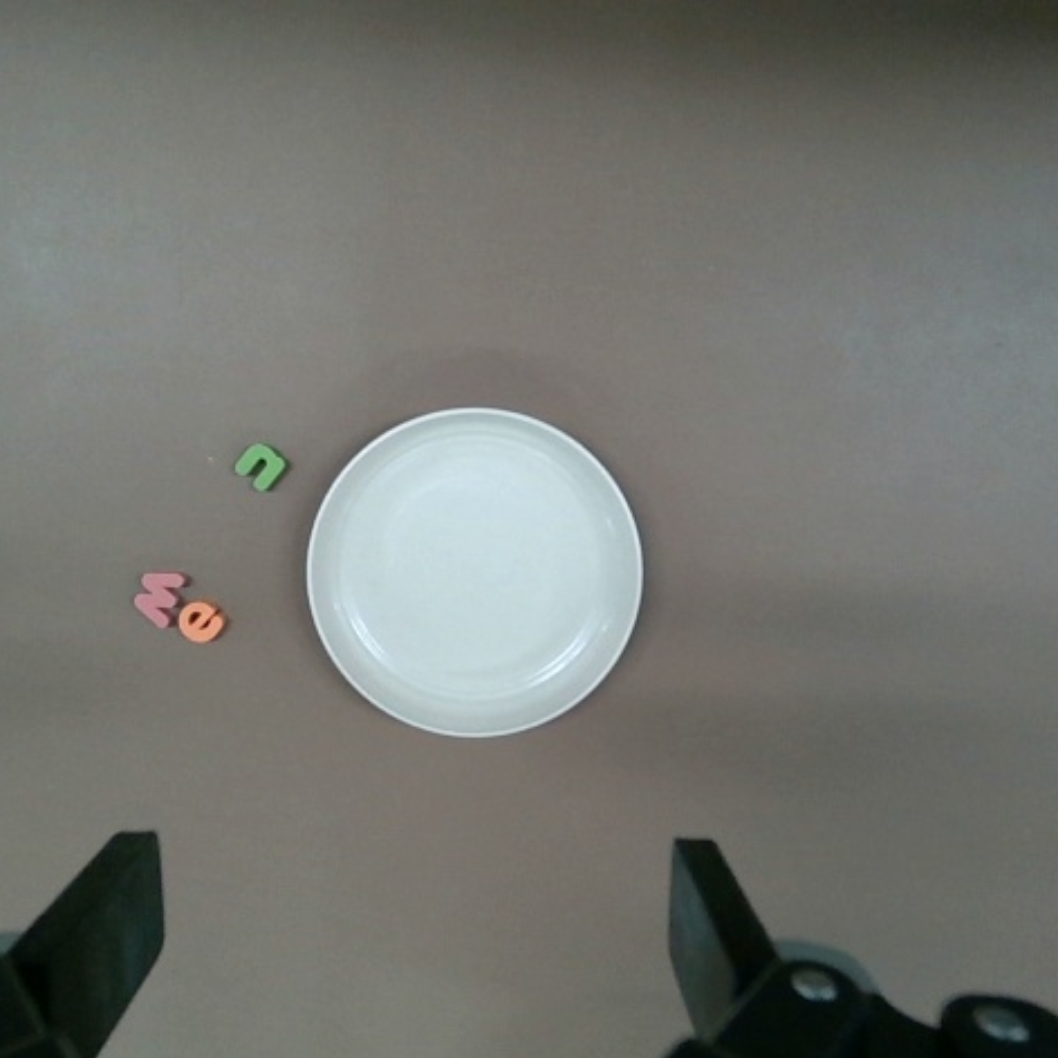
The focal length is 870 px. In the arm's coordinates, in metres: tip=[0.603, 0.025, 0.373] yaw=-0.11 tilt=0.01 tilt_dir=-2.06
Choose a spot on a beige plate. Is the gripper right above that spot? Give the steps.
Beige plate: pixel (476, 572)
Going straight down, the gripper lands at: (460, 561)
Gap right in the image ≈ 0.010 m
Gap up in the image ≈ -0.007 m
Image right, in the arm's axes = (cos(yaw), sin(yaw)) = (cos(-0.11), sin(-0.11)) = (0.994, -0.110)
Image up, in the arm's axes = (-sin(yaw), cos(yaw)) = (0.110, 0.994)
Move = gap right × image right + gap up × image up = 0.010 × (0.994, -0.110) + (-0.007) × (0.110, 0.994) = (0.009, -0.008) m
New position = tip + move = (0.603, 0.025) + (0.009, -0.008) = (0.612, 0.017) m
Length of the move = √(0.009² + (-0.008)²) = 0.012 m
Lined up (within 0.02 m)? 0.012 < 0.02, so yes
